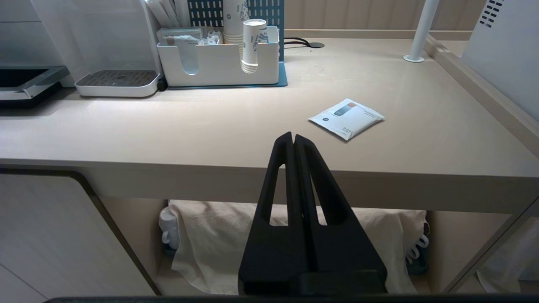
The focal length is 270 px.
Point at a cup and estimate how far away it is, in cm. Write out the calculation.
Position in the image: (255, 25)
Edge pixels: (254, 64), (256, 19)
Apparent size = √((256 − 254)² + (64 − 19)²) = 45 px
Real size ≈ 9.7 cm
Depth = focal length × real size / apparent size = 270 × 9.7 / 45 = 58.2 cm
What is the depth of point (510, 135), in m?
0.50
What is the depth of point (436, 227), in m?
0.74
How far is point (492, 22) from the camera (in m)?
0.62
